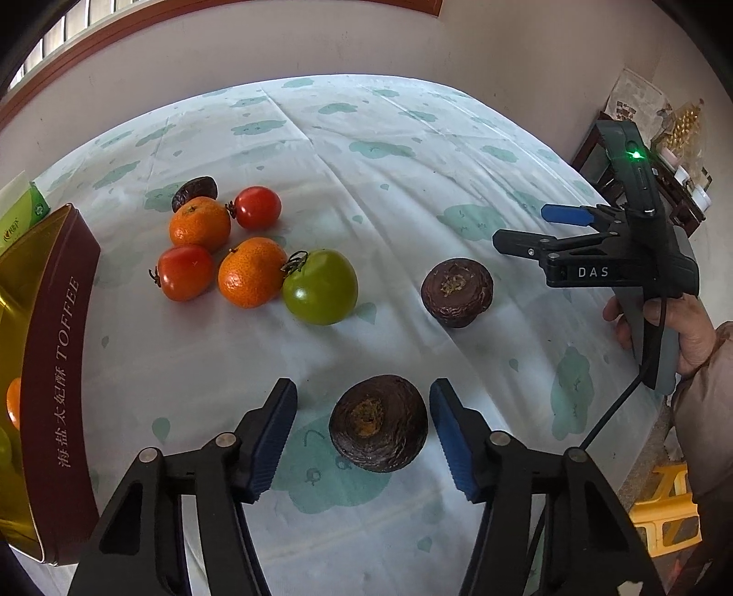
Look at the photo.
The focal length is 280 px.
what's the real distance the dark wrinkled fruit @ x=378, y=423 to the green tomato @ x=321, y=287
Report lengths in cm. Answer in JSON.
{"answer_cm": 6}
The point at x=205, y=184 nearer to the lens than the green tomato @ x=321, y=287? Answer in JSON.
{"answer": false}
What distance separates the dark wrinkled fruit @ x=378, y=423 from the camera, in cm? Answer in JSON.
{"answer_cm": 10}
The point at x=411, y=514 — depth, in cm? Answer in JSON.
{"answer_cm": 10}
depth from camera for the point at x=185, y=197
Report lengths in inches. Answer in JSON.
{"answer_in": 6}
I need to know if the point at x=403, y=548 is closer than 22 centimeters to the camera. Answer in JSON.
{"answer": true}
